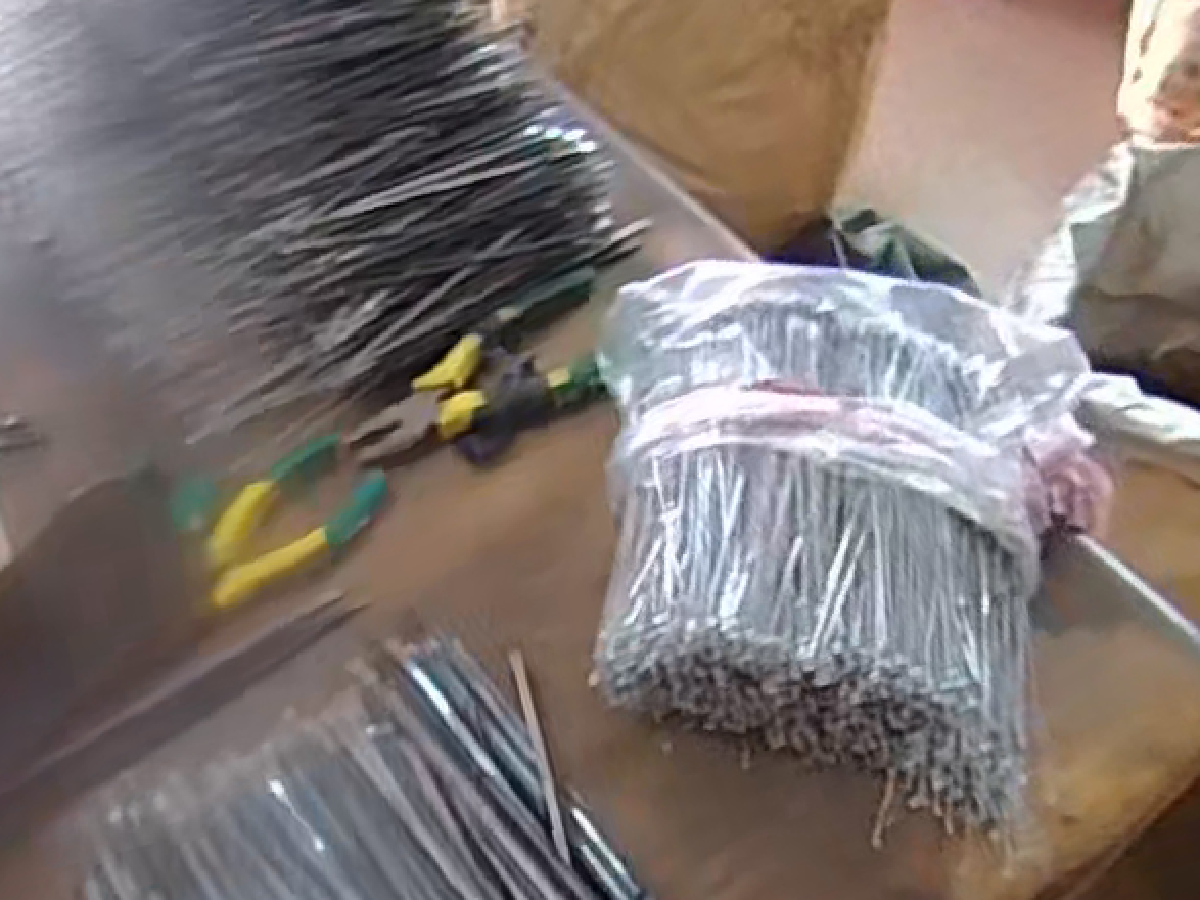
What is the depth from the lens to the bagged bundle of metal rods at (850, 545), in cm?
56.3
